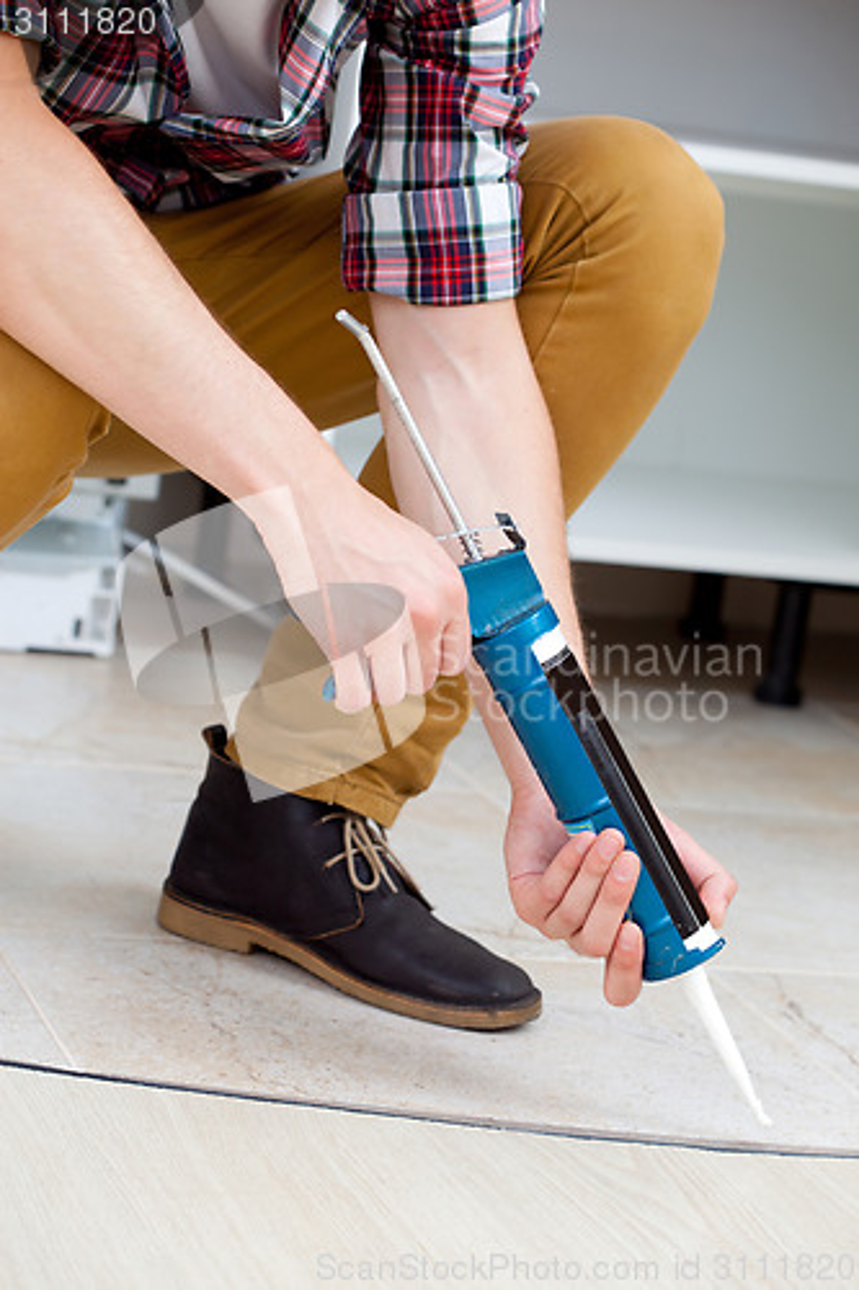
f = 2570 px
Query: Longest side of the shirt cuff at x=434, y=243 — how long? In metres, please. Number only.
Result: 0.11
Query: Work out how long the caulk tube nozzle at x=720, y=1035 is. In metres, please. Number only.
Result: 0.10
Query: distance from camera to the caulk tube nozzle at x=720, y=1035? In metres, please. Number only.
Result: 1.43
